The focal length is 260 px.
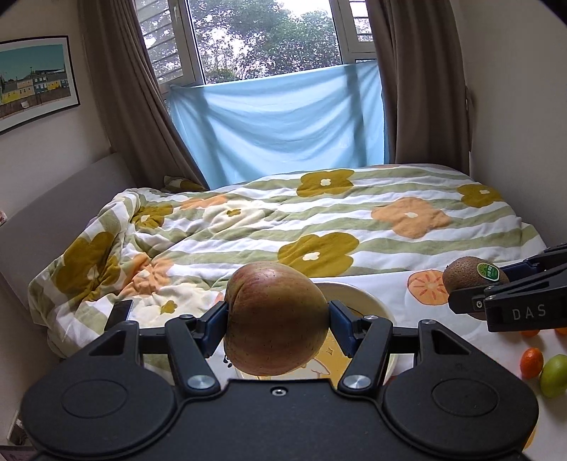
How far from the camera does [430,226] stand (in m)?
0.785

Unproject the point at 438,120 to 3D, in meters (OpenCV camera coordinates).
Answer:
(0.907, -0.715, 1.177)

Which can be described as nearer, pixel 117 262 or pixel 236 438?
pixel 236 438

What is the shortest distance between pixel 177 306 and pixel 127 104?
1.376m

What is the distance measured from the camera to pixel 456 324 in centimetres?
29.1

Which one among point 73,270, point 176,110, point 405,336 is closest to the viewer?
point 405,336

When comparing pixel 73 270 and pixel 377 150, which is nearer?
pixel 73 270

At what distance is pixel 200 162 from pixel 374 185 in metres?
1.115

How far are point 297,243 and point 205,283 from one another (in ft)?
1.044

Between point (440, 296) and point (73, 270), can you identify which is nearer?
point (440, 296)

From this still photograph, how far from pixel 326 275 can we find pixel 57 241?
1111mm

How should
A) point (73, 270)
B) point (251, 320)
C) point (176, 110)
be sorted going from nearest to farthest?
point (251, 320) < point (73, 270) < point (176, 110)

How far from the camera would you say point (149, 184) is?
1605 mm

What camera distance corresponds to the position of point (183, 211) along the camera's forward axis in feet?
3.801

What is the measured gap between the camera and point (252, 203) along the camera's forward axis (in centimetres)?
116.0

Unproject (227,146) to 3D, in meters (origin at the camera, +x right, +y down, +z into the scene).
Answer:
(-0.323, -0.620, 1.559)

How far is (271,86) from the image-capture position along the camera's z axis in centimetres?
134.1

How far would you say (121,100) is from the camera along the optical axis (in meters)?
1.249

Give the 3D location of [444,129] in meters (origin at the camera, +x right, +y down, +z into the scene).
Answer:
(0.953, -0.673, 1.197)

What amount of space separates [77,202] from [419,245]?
1.464 meters

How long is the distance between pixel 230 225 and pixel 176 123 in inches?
37.65

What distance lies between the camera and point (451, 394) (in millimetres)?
49

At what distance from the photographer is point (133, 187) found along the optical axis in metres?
1.480
